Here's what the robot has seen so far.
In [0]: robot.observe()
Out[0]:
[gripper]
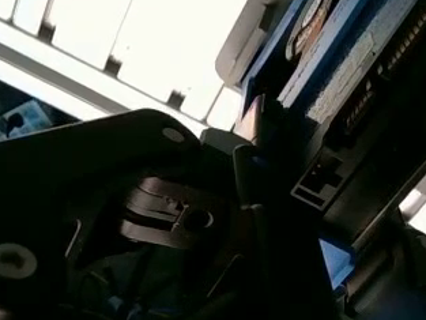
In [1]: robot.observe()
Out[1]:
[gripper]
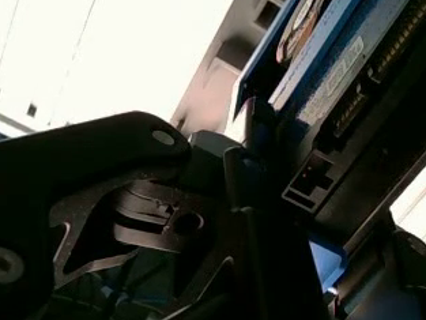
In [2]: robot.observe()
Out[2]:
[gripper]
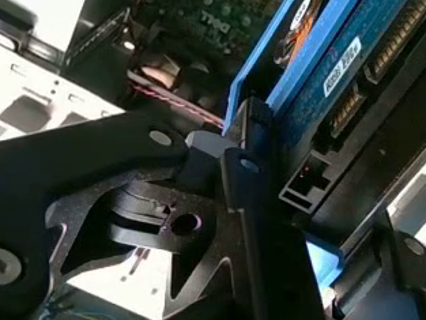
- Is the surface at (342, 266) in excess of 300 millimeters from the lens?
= No
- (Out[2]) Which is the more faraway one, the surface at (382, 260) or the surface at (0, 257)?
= surface at (382, 260)
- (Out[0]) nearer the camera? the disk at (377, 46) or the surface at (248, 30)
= disk at (377, 46)
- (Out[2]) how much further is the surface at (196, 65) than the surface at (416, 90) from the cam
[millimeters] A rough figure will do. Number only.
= 309
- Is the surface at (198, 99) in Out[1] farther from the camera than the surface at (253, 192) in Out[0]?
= Yes
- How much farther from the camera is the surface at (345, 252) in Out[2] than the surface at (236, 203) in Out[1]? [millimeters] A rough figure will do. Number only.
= 27
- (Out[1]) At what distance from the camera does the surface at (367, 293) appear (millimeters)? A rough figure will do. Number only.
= 122
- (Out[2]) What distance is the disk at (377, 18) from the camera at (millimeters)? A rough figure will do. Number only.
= 118
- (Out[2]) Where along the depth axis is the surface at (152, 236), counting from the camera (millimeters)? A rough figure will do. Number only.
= 110
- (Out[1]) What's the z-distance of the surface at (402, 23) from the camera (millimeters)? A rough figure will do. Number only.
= 109
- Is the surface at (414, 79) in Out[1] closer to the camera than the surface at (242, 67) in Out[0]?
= Yes
